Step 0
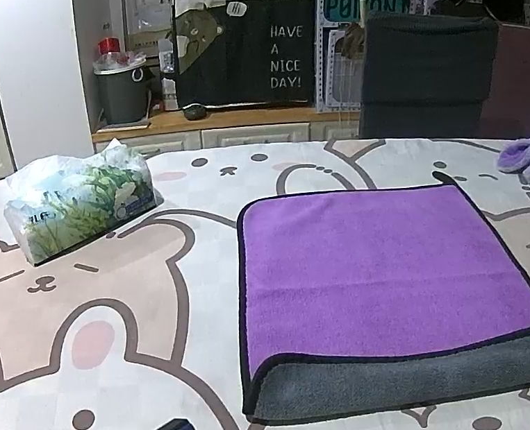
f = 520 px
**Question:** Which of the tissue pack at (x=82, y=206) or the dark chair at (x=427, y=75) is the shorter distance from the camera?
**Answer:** The tissue pack

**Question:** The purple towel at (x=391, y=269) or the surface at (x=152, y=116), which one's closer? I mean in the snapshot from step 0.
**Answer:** The purple towel at (x=391, y=269)

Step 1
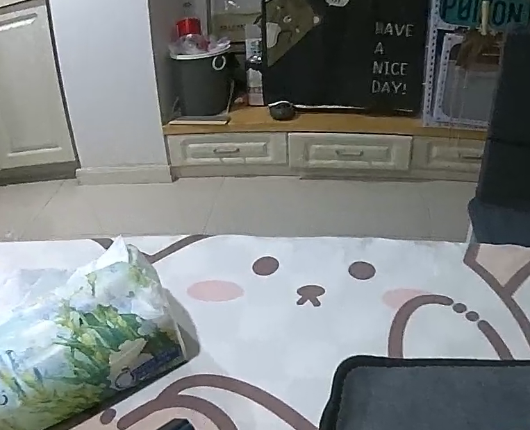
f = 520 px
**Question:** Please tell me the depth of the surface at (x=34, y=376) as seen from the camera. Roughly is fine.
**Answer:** ~12 in

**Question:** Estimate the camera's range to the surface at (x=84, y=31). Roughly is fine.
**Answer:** ~75 in

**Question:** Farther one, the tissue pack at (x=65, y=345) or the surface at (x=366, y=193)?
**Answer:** The surface at (x=366, y=193)

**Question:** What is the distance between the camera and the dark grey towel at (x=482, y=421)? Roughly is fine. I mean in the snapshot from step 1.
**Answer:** ~12 in

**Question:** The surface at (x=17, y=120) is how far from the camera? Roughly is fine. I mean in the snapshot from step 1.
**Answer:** ~86 in

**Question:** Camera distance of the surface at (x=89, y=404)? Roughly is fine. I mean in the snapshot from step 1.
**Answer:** ~14 in

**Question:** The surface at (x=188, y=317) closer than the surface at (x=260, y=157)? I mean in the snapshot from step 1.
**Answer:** Yes

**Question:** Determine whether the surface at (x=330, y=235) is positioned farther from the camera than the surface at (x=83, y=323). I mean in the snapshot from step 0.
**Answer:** Yes

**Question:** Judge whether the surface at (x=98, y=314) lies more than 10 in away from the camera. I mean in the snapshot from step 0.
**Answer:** Yes

